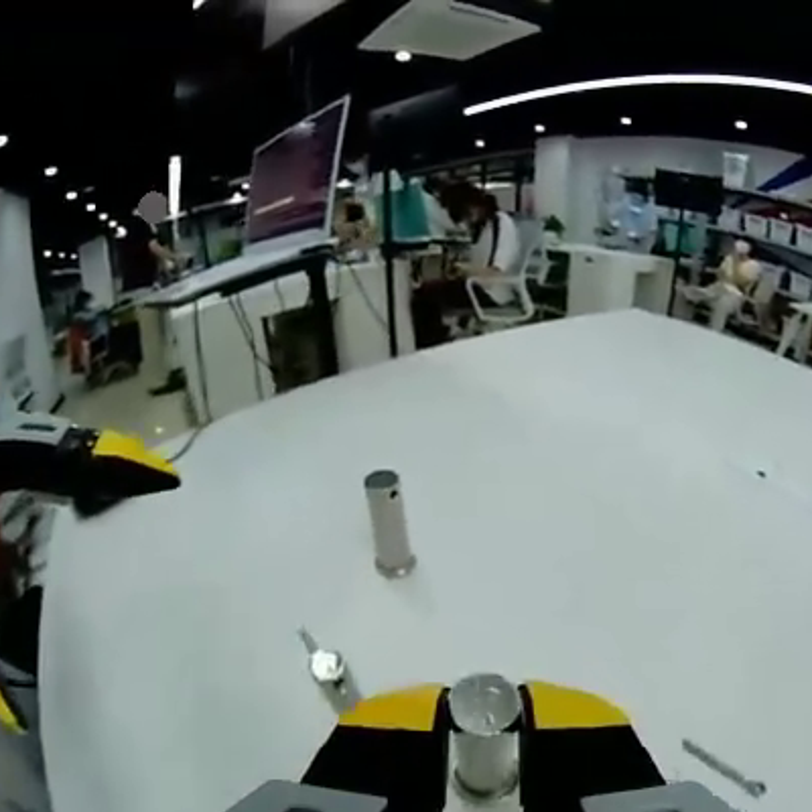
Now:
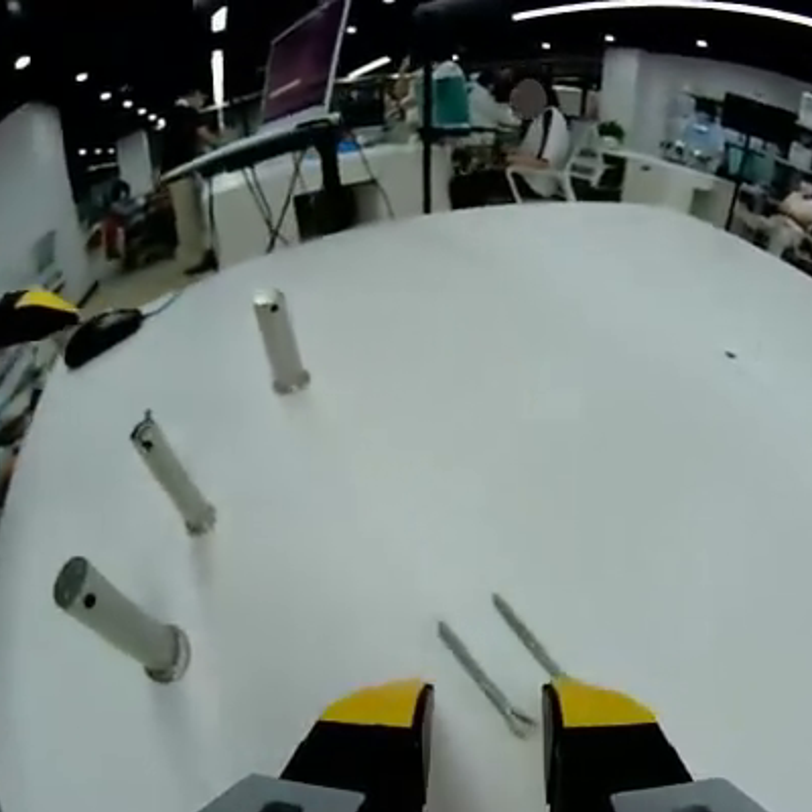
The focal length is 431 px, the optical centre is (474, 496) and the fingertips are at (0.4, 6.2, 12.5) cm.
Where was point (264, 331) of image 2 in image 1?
[374, 515]
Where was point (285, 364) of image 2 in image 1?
[394, 549]
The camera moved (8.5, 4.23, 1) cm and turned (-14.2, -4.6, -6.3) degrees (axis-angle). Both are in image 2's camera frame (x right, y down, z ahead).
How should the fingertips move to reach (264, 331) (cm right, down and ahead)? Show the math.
Same point in image 1: (374, 515)
Lens distortion: too large to triangulate
Depth by eye ~ 21.6 cm
Right of the camera ~ -12.2 cm
Down from the camera ~ -9.5 cm
From the fingertips = (right, down, depth) - fingertips = (-12.2, -9.5, 21.6) - (0.4, 6.2, 12.5) = (-12.6, -15.7, 9.1) cm
Would closing now pinch that exact spot? no
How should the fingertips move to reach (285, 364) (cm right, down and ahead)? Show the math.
Same point in image 1: (394, 549)
Lens distortion: too large to triangulate
Depth by eye ~ 23.3 cm
Right of the camera ~ -11.4 cm
Down from the camera ~ -7.9 cm
From the fingertips = (right, down, depth) - fingertips = (-11.4, -7.9, 23.3) - (0.4, 6.2, 12.5) = (-11.8, -14.1, 10.8) cm
Would closing now pinch that exact spot? no
